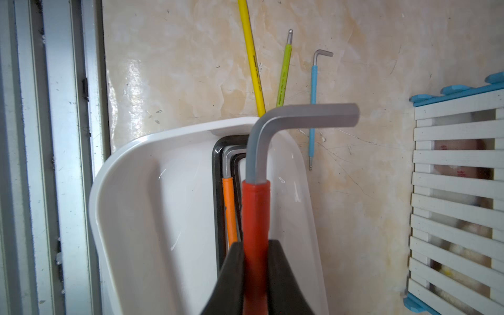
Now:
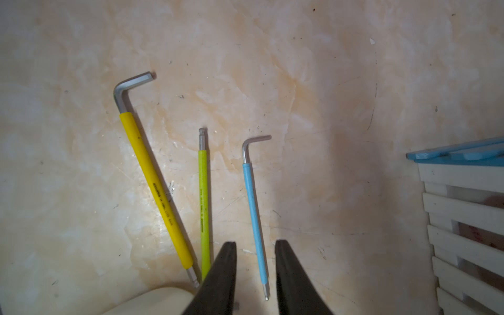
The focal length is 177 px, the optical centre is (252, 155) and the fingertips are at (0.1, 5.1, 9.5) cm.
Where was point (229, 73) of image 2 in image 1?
out of view
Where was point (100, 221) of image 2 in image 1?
[204, 75]
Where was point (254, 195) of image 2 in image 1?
[315, 92]
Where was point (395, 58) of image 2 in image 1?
[413, 32]
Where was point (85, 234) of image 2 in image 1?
[190, 80]
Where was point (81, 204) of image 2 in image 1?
[192, 55]
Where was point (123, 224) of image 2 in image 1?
[221, 82]
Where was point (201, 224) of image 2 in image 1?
[279, 98]
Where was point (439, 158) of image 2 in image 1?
[431, 99]
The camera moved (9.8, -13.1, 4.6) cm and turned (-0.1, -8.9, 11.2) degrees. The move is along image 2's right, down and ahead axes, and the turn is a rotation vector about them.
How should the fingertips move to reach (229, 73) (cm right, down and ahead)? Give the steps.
Same point in image 1: out of view, so can't triangulate
Estimated depth ≈ 17.1 cm
Right of the camera ≈ -2.3 cm
Down from the camera ≈ -7.4 cm
Offset = (right, down, depth) - fingertips = (-2.3, -7.4, 17.1) - (0.1, 5.1, 9.5) = (-2.4, -12.5, 7.6) cm
Between the fingers? no
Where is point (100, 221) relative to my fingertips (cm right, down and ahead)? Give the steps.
Same point in image 1: (204, 75)
Lens distortion: small, but non-square pixels can throw off triangulation
Estimated depth ≈ 15.9 cm
Right of the camera ≈ -13.7 cm
Down from the camera ≈ 5.6 cm
Offset = (right, down, depth) - fingertips = (-13.7, 5.6, 15.9) - (0.1, 5.1, 9.5) = (-13.8, 0.5, 6.4) cm
Between the fingers? no
